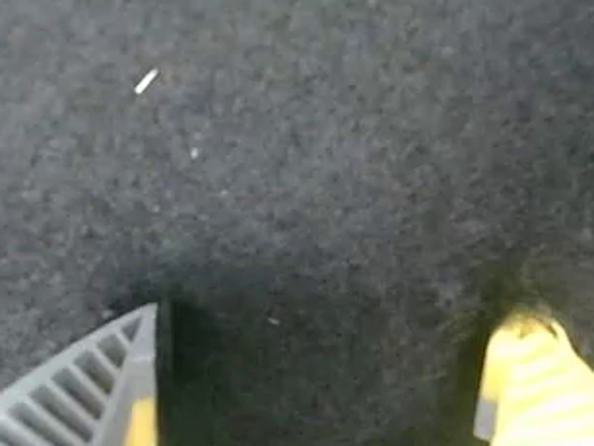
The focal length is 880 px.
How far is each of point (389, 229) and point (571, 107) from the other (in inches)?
0.93

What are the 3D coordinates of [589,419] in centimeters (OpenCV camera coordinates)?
(3.1, 2.1, 9.9)

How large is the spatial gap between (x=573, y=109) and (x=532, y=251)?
1.7cm

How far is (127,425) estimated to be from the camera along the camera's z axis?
9.7 cm

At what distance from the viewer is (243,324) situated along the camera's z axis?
0.352ft

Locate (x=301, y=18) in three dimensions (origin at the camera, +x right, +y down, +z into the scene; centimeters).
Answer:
(0.1, -2.1, 9.2)

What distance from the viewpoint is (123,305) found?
105 millimetres

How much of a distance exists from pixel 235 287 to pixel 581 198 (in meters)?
0.041

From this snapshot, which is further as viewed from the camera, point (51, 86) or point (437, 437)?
point (437, 437)

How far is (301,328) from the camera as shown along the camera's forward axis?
0.108 metres

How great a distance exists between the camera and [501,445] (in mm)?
96

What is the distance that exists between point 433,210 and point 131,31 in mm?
40

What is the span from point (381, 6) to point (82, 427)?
0.055 m

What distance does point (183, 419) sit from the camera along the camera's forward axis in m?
0.113

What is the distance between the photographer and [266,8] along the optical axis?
0.299ft

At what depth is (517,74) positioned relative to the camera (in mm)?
97

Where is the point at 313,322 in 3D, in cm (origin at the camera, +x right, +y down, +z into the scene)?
(0.2, 1.2, 10.8)

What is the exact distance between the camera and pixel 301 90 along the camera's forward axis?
0.313 ft

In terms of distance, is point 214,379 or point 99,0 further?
point 214,379

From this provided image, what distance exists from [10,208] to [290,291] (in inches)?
1.35
